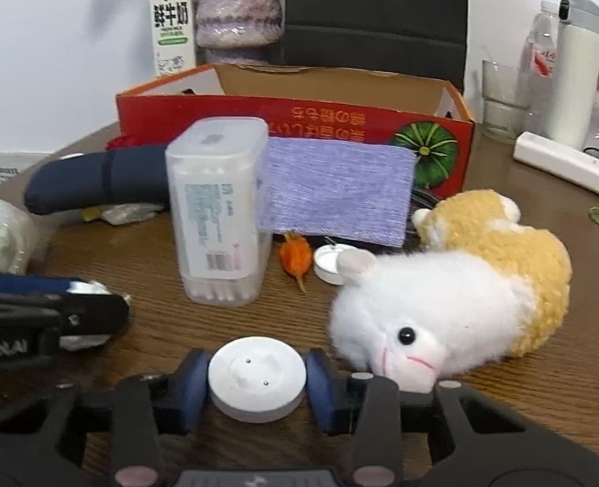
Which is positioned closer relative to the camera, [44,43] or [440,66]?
[440,66]

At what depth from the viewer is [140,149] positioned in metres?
0.293

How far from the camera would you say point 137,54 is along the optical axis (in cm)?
71.5

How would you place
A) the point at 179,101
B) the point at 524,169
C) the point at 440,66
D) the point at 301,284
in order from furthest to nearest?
the point at 440,66 → the point at 524,169 → the point at 179,101 → the point at 301,284

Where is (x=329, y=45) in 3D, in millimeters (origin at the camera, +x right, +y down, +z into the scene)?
(48, -276, 519)

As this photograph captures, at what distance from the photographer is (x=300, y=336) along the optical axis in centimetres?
19.3

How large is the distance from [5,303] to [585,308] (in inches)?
11.92

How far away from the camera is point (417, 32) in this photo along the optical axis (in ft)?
1.561

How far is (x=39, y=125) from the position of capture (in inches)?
34.66

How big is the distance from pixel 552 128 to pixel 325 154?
1.246 feet

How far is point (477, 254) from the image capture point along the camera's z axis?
166mm

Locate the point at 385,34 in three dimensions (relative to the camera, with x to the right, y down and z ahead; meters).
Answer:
(0.124, -0.285, 0.493)

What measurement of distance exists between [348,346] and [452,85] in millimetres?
408

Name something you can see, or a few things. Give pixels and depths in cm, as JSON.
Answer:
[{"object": "plush toy", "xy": [457, 288], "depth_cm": 15.0}, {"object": "round white disc", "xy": [257, 378], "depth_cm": 15.7}]

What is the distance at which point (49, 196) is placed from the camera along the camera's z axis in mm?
249

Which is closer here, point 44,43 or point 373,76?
point 373,76

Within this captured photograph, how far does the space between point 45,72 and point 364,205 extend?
93.9 cm

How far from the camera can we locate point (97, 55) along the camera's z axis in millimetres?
736
